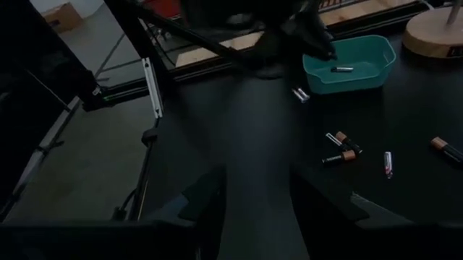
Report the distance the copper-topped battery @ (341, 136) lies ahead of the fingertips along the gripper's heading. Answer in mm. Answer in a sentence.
Projected onto the approach axis, the distance from the fingertips to the copper-topped battery @ (341, 136) comes to 266 mm.

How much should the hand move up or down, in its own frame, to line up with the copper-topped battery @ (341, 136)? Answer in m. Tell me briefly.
You'd move 0.090 m down.

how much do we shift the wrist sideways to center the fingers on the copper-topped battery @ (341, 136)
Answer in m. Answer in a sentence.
Taken left-right from the claw, the copper-topped battery @ (341, 136) is located 0.168 m to the right.

